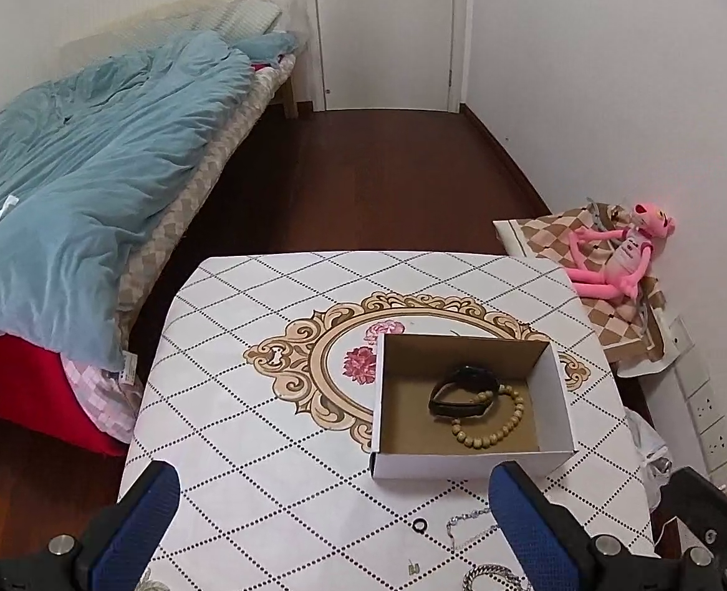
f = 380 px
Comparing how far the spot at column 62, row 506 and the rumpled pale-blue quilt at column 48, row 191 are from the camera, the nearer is the rumpled pale-blue quilt at column 48, row 191.
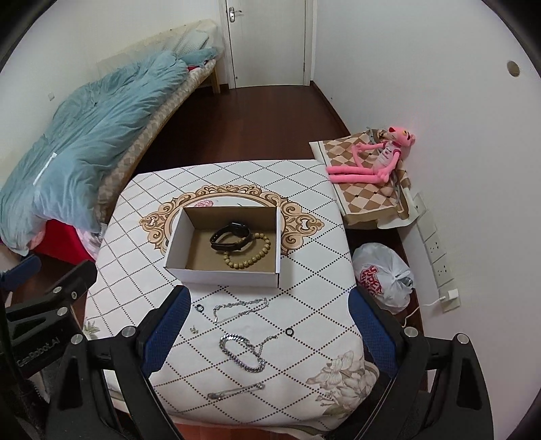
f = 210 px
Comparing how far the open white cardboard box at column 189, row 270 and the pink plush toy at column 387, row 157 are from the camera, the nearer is the open white cardboard box.
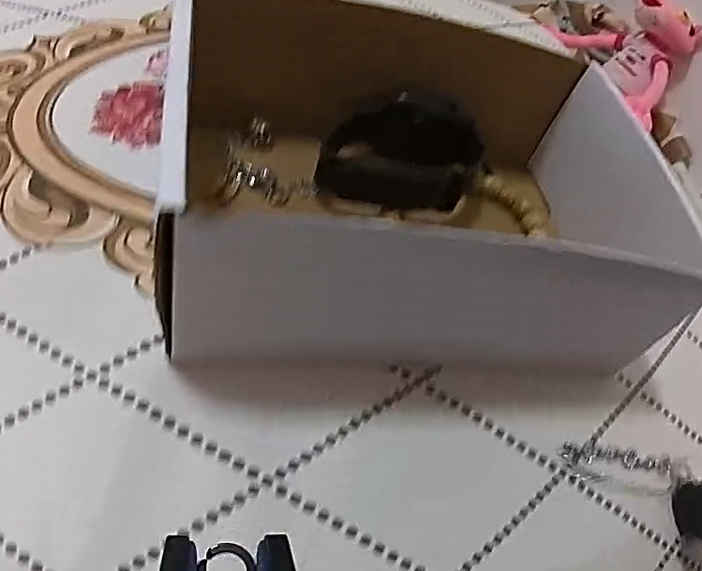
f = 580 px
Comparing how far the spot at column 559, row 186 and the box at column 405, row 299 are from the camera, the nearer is the box at column 405, row 299.
